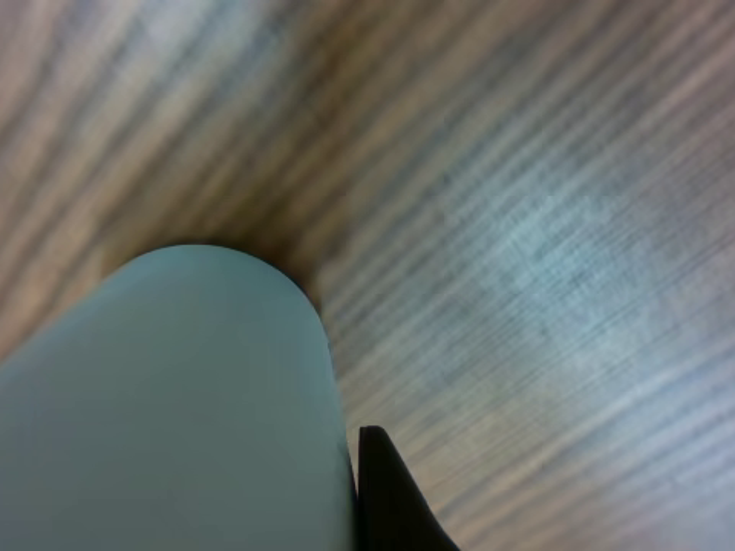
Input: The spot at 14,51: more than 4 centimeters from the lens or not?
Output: Yep
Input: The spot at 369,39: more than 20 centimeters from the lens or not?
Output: Nope
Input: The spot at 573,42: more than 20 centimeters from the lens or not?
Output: Nope
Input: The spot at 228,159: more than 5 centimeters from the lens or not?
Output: Yep
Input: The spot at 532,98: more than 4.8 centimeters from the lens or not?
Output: Yep
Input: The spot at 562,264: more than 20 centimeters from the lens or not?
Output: Nope
